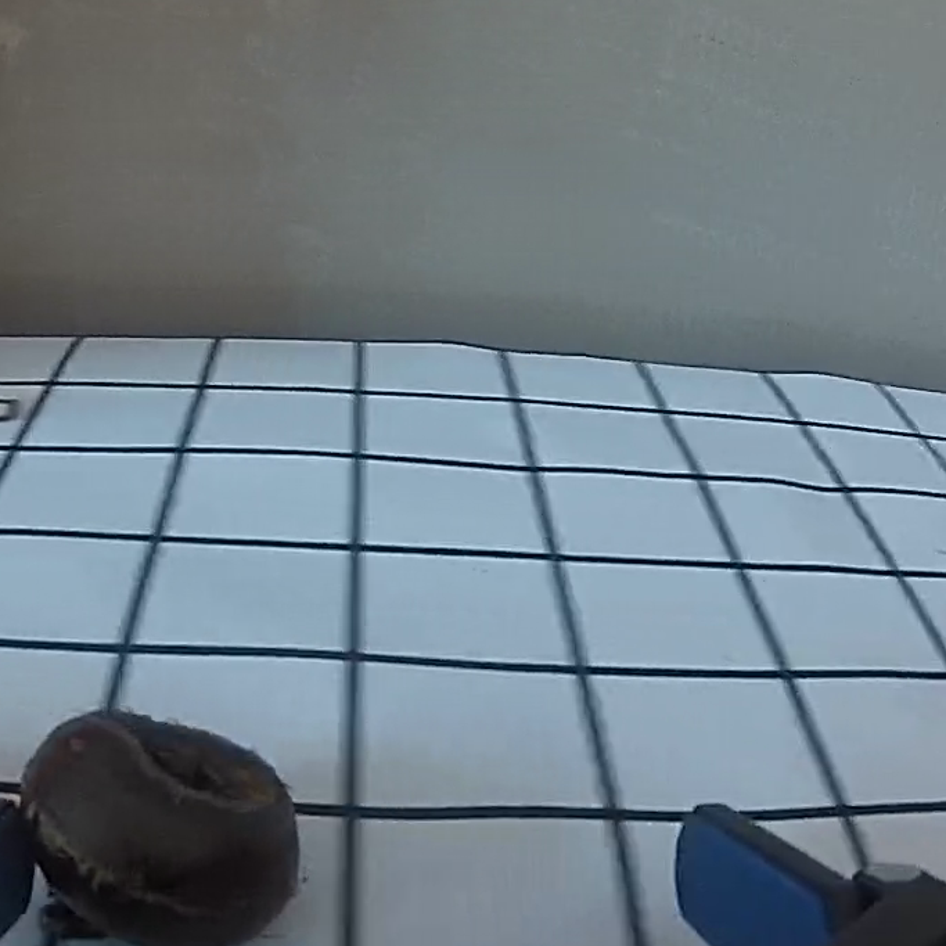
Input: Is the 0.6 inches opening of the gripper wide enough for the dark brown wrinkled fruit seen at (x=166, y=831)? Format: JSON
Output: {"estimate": false}
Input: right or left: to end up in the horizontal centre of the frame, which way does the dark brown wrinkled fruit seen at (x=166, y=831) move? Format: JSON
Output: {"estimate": "right"}
